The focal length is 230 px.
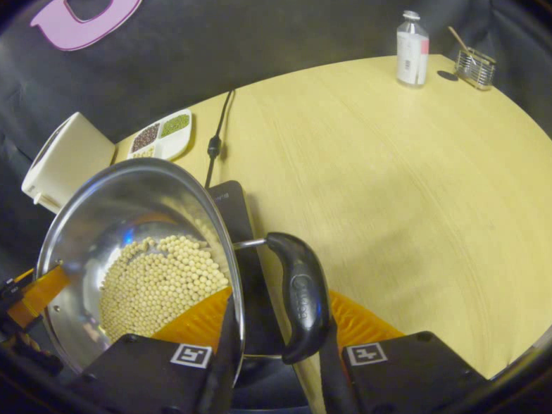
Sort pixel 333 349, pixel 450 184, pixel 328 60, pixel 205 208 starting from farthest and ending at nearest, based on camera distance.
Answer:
pixel 328 60
pixel 450 184
pixel 205 208
pixel 333 349

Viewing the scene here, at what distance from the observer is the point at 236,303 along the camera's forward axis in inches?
4.34

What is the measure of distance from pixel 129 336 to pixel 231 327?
1.95 inches

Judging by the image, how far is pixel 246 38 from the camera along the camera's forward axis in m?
0.326

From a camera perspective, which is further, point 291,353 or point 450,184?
point 450,184

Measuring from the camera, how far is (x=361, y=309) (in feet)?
0.359

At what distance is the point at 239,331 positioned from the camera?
0.096 metres

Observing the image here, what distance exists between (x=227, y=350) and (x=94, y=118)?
0.535m

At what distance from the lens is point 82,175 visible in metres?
0.305

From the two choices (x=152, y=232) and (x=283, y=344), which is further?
(x=152, y=232)

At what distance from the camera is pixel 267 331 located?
0.159 metres

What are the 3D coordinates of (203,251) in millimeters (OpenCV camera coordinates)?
(-69, 49, 205)

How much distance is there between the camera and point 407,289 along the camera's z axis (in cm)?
18.9

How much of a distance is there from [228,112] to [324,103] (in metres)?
0.187

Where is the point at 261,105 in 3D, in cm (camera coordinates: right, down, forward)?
(-2.7, -21.7, 38.6)

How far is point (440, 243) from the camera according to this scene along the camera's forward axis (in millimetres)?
199

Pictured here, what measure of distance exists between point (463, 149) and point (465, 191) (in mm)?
88

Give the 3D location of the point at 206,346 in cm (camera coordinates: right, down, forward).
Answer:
(-2.9, 6.9, 7.6)

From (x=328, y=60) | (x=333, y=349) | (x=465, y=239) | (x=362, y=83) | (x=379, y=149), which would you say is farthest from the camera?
(x=328, y=60)

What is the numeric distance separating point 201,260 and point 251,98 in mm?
372

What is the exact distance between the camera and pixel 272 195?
0.282 m

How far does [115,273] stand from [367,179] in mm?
341

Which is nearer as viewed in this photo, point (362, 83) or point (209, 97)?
point (362, 83)
